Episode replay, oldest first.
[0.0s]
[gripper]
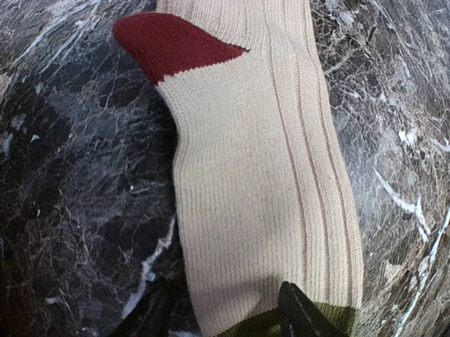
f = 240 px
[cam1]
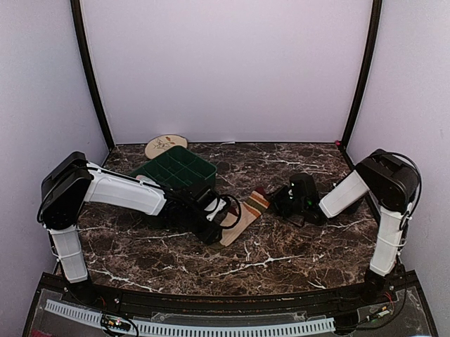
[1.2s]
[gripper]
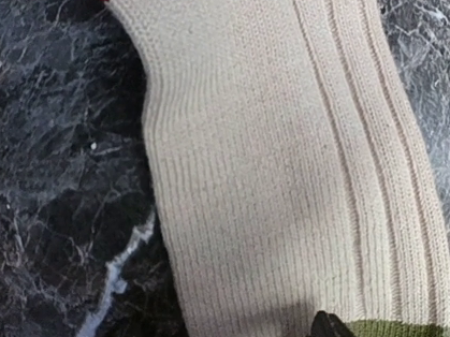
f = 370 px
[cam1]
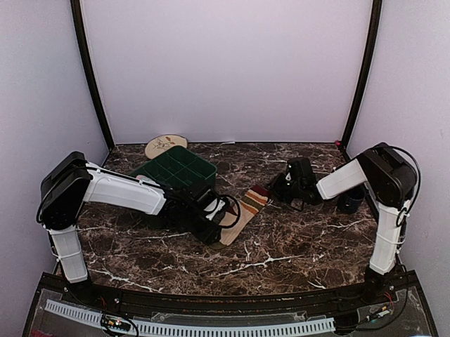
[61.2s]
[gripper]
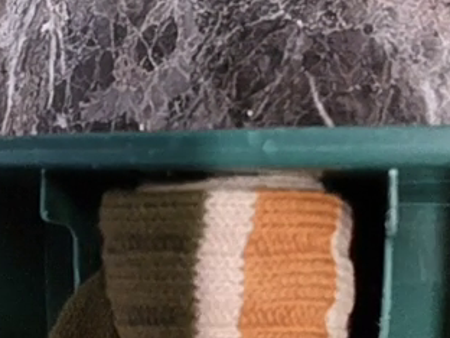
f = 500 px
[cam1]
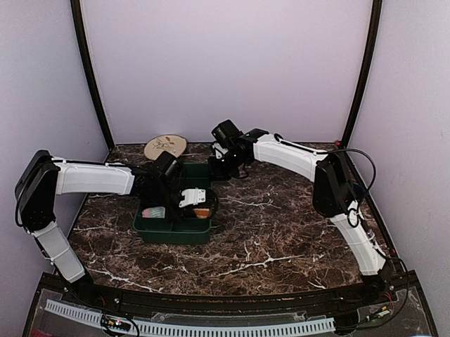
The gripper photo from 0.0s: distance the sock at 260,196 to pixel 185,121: 42 mm
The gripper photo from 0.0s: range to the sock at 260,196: 94 mm
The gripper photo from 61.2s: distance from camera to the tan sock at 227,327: 72 mm
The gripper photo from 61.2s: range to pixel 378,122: 143 mm
